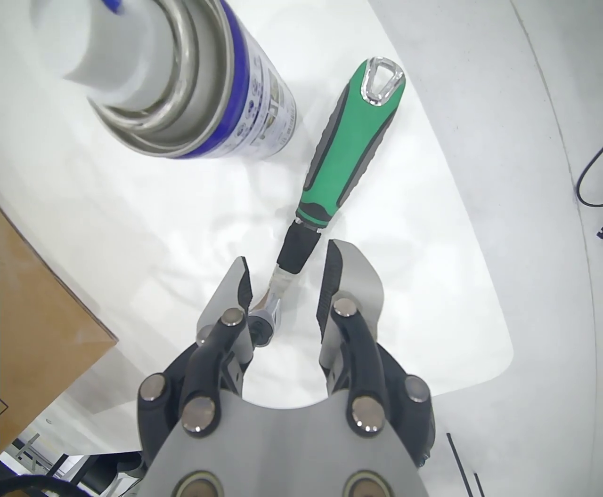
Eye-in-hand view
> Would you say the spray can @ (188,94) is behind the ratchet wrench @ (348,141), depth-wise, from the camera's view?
no
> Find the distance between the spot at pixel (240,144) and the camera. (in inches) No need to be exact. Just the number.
3
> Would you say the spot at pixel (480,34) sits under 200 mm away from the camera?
no
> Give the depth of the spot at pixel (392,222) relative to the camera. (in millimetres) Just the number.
153
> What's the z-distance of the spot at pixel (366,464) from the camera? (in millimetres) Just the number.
48
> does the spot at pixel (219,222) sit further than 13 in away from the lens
no
